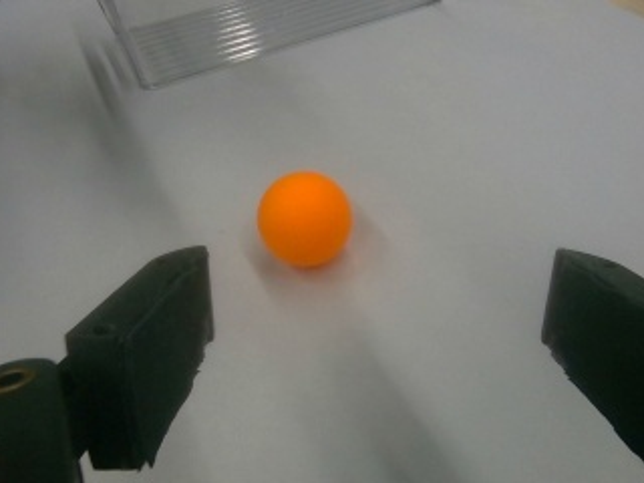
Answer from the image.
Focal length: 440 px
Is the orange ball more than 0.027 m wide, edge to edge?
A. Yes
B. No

A

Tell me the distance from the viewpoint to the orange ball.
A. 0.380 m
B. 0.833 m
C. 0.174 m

C

